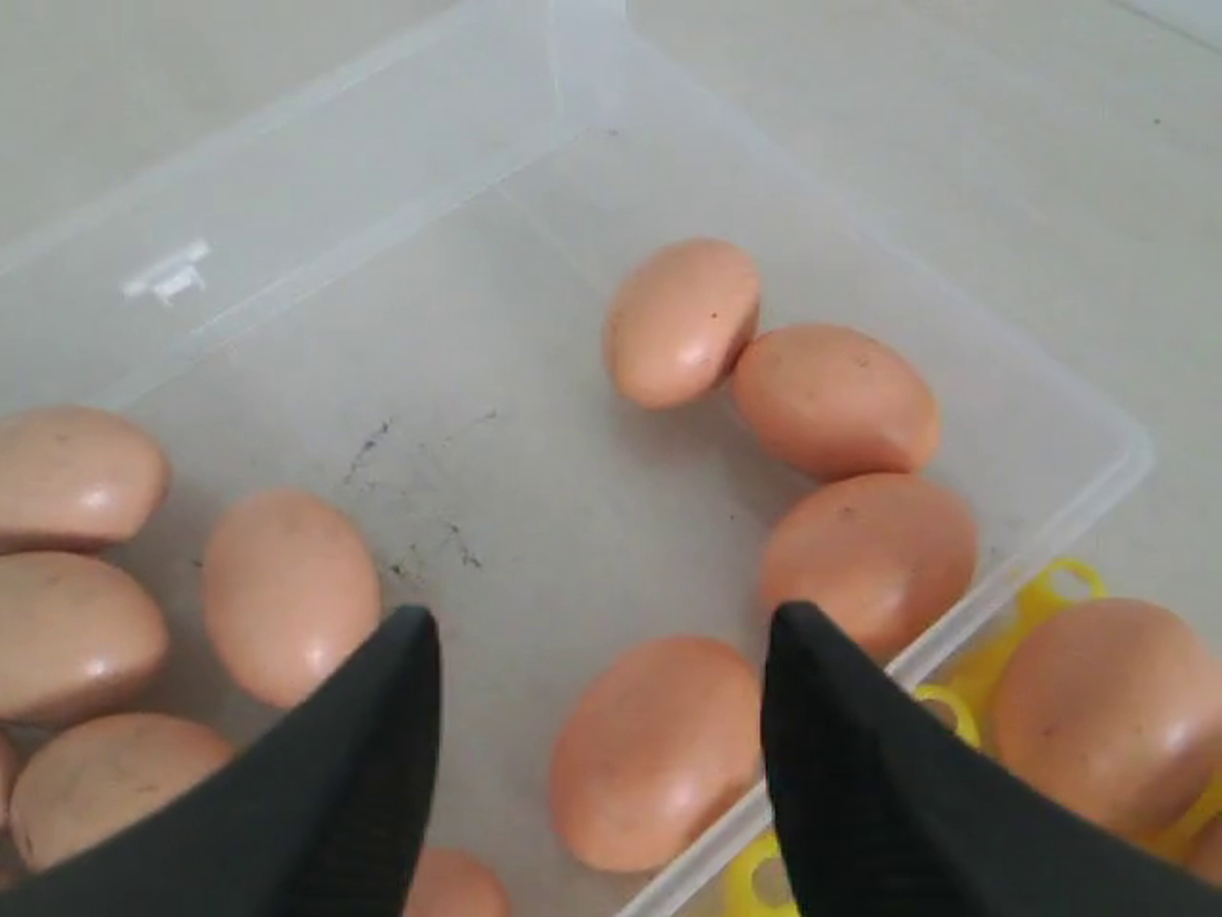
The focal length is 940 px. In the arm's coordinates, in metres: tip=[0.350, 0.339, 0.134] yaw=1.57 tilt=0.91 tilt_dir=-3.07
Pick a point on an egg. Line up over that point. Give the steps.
Egg: pixel (655, 753)
Where the gripper would land: (635, 802)
Gap right in the image ≈ 0.004 m
Gap up in the image ≈ 0.009 m
Image right, in the arm's axes = (cos(yaw), sin(yaw)) = (cos(1.57), sin(1.57)) = (0.001, 1.000)
Image up, in the arm's axes = (-sin(yaw), cos(yaw)) = (-1.000, 0.001)
Move = gap right × image right + gap up × image up = 0.004 × (0.001, 1.000) + 0.009 × (-1.000, 0.001) = (-0.009, 0.004) m
Target = tip + move = (0.350, 0.339) + (-0.009, 0.004) = (0.341, 0.343) m
Distance to move = √((-0.009)² + 0.004²) = 0.010 m
Lined up already (within 0.02 m)? 0.010 < 0.02, so yes
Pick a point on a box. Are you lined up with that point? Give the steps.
Box: pixel (346, 300)
Where the gripper would land: (635, 802)
Gap right in the image ≈ -0.101 m
Gap up in the image ≈ 0.170 m
Image right, in the arm's axes = (cos(yaw), sin(yaw)) = (cos(1.57), sin(1.57)) = (0.001, 1.000)
Image up, in the arm's axes = (-sin(yaw), cos(yaw)) = (-1.000, 0.001)
Move = gap right × image right + gap up × image up = -0.101 × (0.001, 1.000) + 0.170 × (-1.000, 0.001) = (-0.170, -0.101) m
Target = tip + move = (0.350, 0.339) + (-0.170, -0.101) = (0.180, 0.238) m
Distance to move = √((-0.170)² + (-0.101)²) = 0.198 m
Lined up (within 0.02 m)? 0.198 ≥ 0.02, so no
